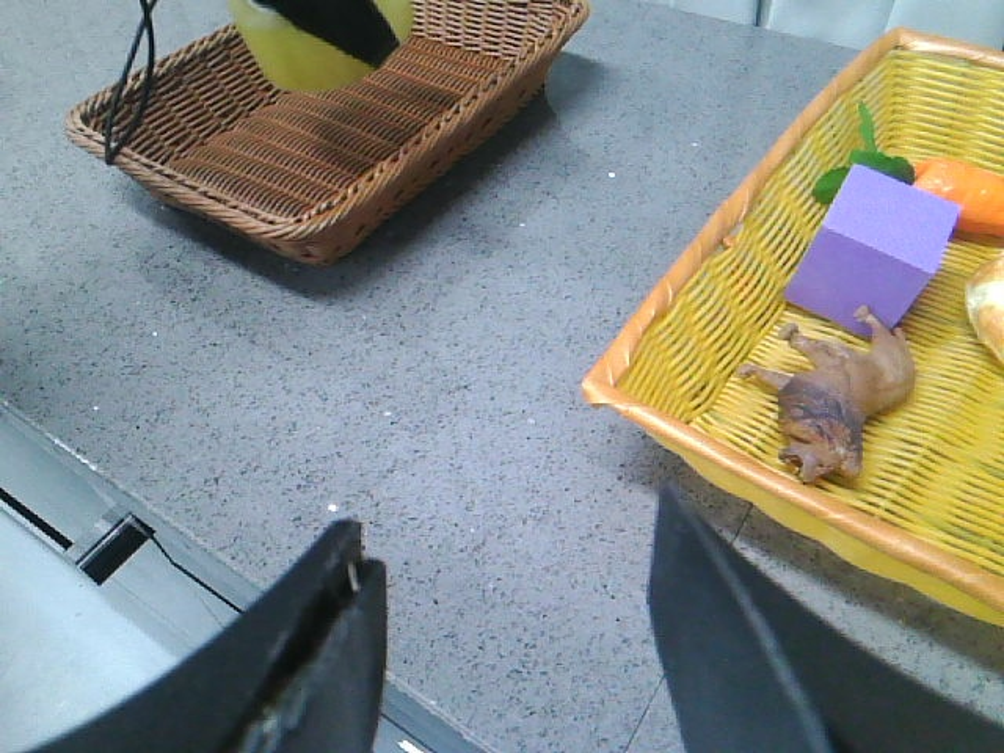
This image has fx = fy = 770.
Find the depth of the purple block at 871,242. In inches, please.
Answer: I'd estimate 15.5 inches.
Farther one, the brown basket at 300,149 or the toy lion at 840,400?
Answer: I think the brown basket.
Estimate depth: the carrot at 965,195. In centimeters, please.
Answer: The camera is 45.3 centimeters from the carrot at 965,195.
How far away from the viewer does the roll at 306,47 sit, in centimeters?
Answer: Depth: 46.4 centimeters.
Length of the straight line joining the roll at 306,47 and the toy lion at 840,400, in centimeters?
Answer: I'd say 35.7 centimeters.
